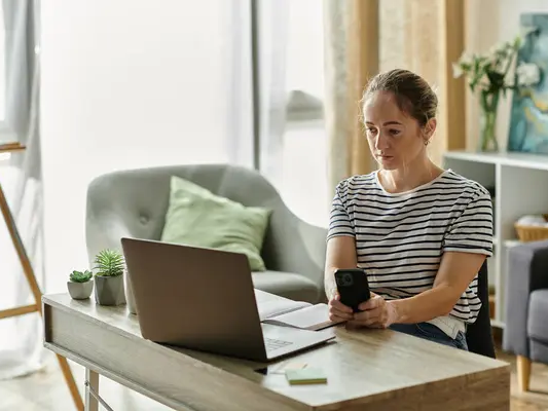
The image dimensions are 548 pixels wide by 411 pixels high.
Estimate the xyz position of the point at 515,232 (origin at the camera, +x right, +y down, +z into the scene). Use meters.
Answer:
(1.02, 0.11, 4.38)

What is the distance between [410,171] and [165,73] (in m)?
2.09

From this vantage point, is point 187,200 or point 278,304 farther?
point 187,200

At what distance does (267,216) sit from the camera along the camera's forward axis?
4.01m

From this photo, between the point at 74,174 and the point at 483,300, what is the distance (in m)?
2.21

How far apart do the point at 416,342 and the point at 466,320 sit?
38 centimetres

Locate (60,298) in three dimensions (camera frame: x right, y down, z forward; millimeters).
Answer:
(-513, 223, 2509)

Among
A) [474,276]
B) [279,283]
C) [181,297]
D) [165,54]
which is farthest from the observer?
[165,54]

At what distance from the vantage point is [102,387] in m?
3.87

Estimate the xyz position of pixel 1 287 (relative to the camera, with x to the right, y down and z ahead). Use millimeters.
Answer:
(-1050, 315, 4038)

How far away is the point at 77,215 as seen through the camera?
4.22 metres

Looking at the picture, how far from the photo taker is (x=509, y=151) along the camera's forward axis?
4631 mm

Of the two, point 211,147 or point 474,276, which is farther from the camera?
point 211,147

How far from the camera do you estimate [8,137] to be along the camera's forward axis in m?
3.98

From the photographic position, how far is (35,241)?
4.04 m

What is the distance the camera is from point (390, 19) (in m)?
4.69

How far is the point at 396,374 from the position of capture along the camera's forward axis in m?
1.85

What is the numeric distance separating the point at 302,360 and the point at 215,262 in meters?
0.26

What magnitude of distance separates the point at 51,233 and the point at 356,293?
7.55 ft

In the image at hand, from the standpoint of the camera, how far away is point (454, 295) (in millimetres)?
2302

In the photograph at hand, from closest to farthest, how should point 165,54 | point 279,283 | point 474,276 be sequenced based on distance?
point 474,276 → point 279,283 → point 165,54

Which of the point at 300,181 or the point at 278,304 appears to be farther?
the point at 300,181

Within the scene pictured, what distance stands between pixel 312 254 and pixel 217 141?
38.2 inches
